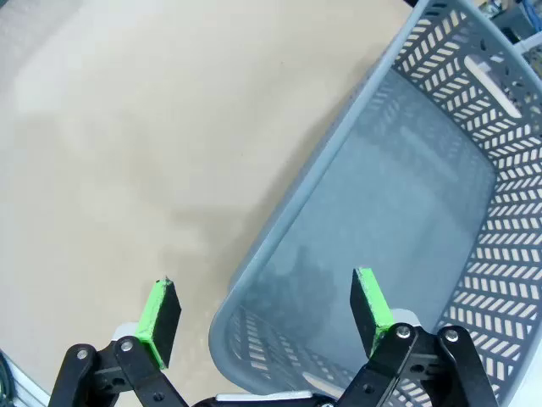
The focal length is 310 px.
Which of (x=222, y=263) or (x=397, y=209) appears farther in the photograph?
(x=397, y=209)

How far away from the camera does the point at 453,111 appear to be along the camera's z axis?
27.8 centimetres

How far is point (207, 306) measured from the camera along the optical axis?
0.240m

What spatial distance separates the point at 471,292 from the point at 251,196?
9.11 inches

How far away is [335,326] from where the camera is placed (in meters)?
0.252

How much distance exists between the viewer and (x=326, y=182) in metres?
0.259

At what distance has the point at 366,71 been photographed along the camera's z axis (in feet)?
0.926

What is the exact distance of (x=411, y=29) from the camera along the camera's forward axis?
0.150 meters

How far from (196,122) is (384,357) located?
229 millimetres

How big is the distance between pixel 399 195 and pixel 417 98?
110 millimetres

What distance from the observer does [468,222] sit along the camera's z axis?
0.934 ft

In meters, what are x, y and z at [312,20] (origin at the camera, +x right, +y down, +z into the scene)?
(0.042, -0.201, 0.277)

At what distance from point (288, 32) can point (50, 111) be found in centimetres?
24.4

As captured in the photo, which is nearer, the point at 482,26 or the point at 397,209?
the point at 482,26

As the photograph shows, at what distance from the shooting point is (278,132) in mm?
261

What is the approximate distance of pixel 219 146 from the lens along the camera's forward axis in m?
0.251

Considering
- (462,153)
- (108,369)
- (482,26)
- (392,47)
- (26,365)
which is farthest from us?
(462,153)

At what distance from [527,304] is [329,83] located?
0.267m

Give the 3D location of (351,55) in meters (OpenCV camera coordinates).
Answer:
(0.082, -0.161, 0.281)

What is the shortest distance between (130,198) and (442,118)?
0.318m

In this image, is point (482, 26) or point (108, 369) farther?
point (482, 26)

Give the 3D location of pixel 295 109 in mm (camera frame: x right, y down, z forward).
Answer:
(21, -92, 265)

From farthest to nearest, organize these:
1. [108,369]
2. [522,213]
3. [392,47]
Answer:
[522,213]
[392,47]
[108,369]
